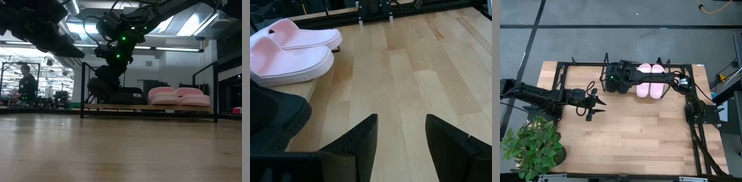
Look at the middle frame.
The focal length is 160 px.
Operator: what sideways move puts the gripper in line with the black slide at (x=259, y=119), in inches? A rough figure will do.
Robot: 5 in to the left
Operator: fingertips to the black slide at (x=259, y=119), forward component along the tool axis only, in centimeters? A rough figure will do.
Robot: around 4 cm
